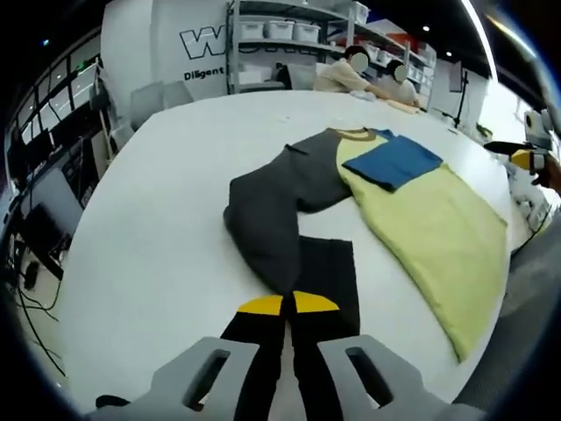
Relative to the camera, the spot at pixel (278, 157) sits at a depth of 257 millimeters.
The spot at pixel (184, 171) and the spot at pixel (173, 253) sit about 152 millimeters from each other.
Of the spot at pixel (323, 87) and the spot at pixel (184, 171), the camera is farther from the spot at pixel (323, 87).
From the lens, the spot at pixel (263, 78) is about 1833 millimeters away.
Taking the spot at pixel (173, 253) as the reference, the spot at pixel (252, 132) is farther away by 215 millimeters.
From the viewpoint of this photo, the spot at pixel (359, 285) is 136 millimeters away.
